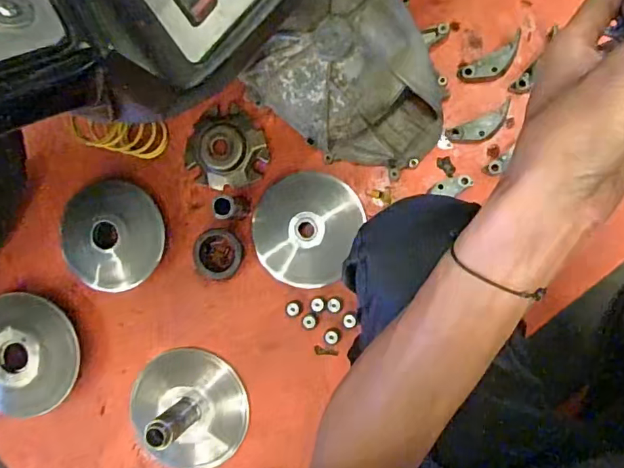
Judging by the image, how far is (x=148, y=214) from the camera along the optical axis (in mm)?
718

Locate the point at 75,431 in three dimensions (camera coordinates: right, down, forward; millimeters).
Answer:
(-387, 325, 824)

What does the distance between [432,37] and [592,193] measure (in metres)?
0.488

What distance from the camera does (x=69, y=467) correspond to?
0.844 metres

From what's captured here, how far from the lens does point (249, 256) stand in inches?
28.27

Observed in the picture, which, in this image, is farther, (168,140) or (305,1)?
(168,140)

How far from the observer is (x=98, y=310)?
0.771 m

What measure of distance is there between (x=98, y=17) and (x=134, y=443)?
0.688m

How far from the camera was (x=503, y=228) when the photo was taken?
0.747ft

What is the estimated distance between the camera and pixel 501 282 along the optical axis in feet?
0.788

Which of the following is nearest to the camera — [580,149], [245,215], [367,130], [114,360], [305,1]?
[580,149]

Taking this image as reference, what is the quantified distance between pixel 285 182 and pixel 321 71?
0.166 meters

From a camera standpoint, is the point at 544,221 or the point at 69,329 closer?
the point at 544,221

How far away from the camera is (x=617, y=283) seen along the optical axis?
0.621 m

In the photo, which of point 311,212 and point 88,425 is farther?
point 88,425

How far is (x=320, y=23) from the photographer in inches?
22.56

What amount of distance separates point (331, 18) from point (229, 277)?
377 mm

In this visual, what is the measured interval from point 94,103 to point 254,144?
36.6 cm

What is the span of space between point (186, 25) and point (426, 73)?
1.175 feet

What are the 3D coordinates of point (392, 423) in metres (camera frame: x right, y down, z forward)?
(0.050, 0.117, 0.297)

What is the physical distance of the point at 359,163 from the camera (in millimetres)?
665

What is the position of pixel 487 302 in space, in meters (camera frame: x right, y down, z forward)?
(0.091, 0.036, 0.246)

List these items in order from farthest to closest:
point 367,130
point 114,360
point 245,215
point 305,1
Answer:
point 114,360, point 245,215, point 367,130, point 305,1
